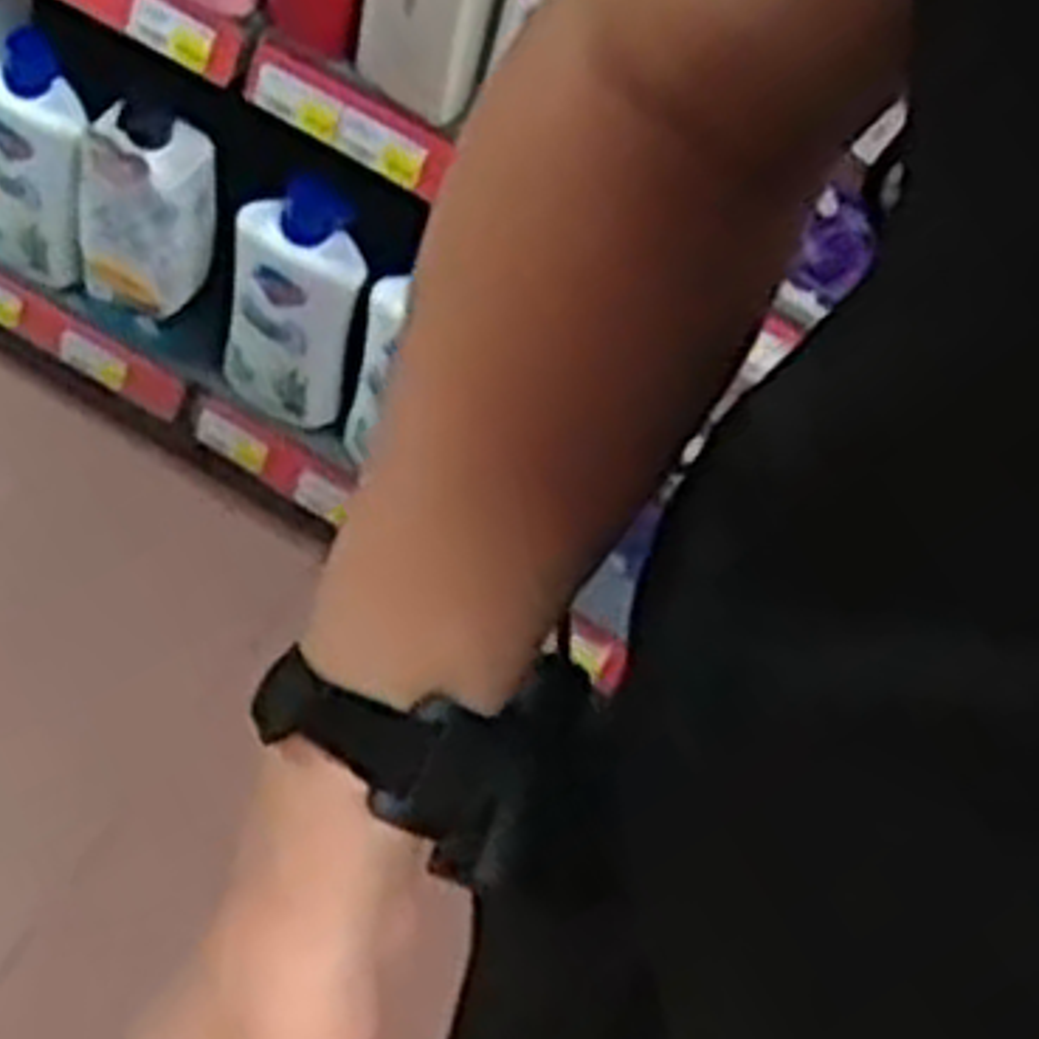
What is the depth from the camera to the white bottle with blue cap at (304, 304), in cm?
141.0
